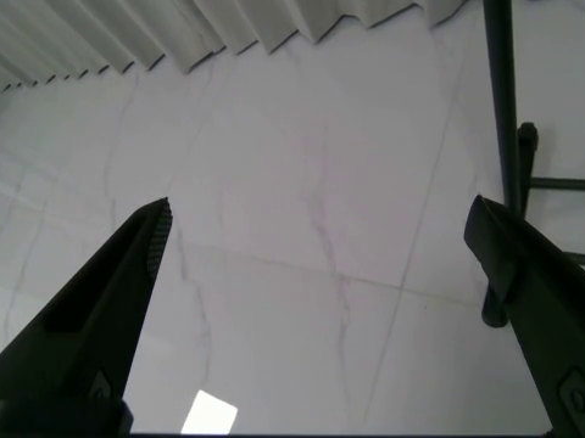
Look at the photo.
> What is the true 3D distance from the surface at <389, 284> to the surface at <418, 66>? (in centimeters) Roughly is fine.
60 cm
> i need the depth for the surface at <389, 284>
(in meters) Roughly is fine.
0.79 m
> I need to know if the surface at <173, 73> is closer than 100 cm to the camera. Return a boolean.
False
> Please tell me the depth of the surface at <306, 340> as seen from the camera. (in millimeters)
817 mm
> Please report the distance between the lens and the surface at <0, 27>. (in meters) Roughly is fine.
1.88 m
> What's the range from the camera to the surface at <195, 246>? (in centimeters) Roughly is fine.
108 cm
